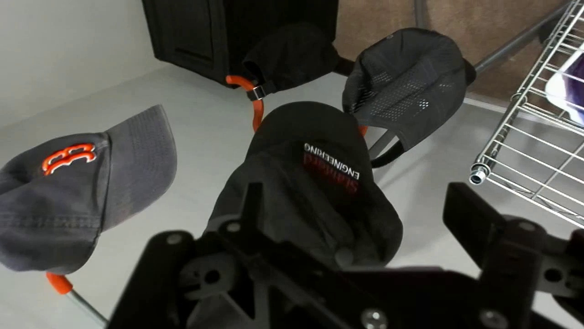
What's the z-distance of the black lettered cap located at [314, 183] from the camera? [centimetres] 28.6 cm
Which of the plain black cap located at [292, 60] and the point at [102, 24] is at the greater distance from the camera? The point at [102, 24]
What is the distance between the camera and the point at [468, 14]? [centimetres] 131.0 cm
What depth does the camera see the point at [321, 107] at? [centimetres] 33.8 cm
Depth estimate for the point at [55, 233], please. [centimetres] 32.8 cm
Find the real distance, not the image one, between the plain black cap located at [292, 60] and the black lettered cap located at [314, 183]. [centimetres] 39.8 cm
